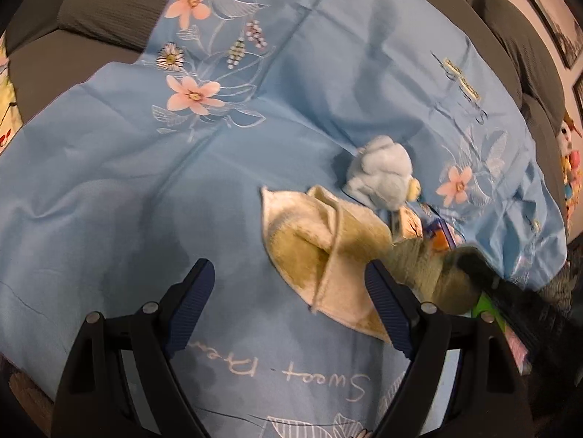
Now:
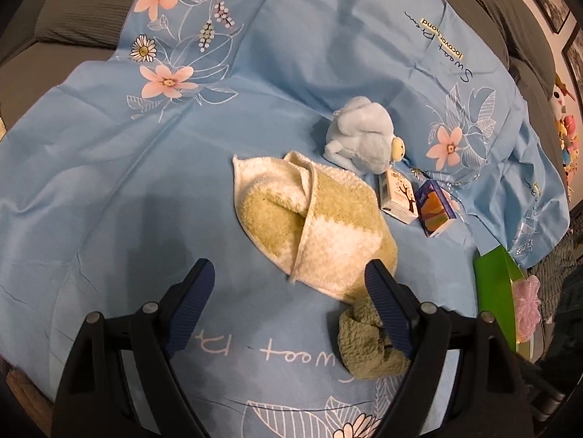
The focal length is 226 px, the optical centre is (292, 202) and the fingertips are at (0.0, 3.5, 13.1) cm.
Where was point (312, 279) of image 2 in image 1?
[332, 310]
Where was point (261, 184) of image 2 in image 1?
[292, 220]
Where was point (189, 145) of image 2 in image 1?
[218, 170]
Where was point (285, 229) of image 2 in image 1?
[309, 263]
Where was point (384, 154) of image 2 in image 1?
[401, 194]
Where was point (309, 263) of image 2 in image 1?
[330, 296]
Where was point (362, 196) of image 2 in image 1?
[379, 234]
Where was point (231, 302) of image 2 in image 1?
[256, 327]
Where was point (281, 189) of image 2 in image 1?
[310, 226]
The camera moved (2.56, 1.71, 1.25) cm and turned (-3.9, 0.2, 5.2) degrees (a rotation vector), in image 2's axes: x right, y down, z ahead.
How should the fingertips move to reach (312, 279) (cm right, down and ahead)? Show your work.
Same point in image 1: (332, 310)
Lens distortion: too large to triangulate
Depth ≈ 17.5 cm
Right of the camera ≈ 1.6 cm
Down from the camera ≈ 6.2 cm
From the fingertips = (right, down, depth) - fingertips = (1.6, 6.2, 17.5) - (0.0, 3.5, 13.1) = (1.6, 2.7, 4.4) cm
Would closing now pinch that exact spot? no
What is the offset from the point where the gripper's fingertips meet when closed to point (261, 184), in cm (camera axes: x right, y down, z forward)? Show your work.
Same point in image 1: (292, 220)
Lens distortion: small
Corrected for the turn = (292, 220) rotated by (3.9, -0.2, -5.2) degrees = (292, 205)
Shift in x = 292 - 261 = 31 px
Pixels from centre = 292 - 292 = 0 px
Depth = (focal length × move right - pixels from centre × move ahead) / shift = (226 × 2.56 - 0 × 1.25) / 31 = (578.56 - 0) / 31 = 578.56 / 31 = 18.7 cm
Right of the camera = (x - centre x) × depth / focal length = (261 - 292) × 18.7 / 226 = -2.6 cm
Down from the camera = (y - centre y) × depth / focal length = (184 - 202) × 18.7 / 226 = -1.5 cm
From the fingertips = (right, down, depth) - fingertips = (-2.6, -1.5, 18.7) - (0.0, 3.5, 13.1) = (-2.6, -5.0, 5.6) cm
Would closing now pinch that exact spot? no
